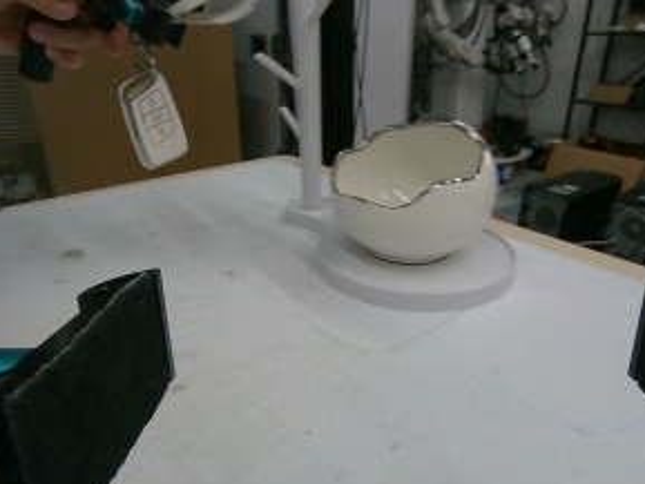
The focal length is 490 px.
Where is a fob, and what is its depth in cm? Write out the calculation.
Pixel: (152, 119)
Edge pixels: (136, 77), (167, 161)
Span in pixels = √((167 - 136)² + (161 - 77)²) = 90 px
True span ≈ 5.9 cm
Depth = focal length × true span / span in pixels = 490 × 5.9 / 90 = 32.1 cm
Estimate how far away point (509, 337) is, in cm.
32.5
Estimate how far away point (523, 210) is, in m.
1.65
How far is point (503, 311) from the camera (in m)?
0.35
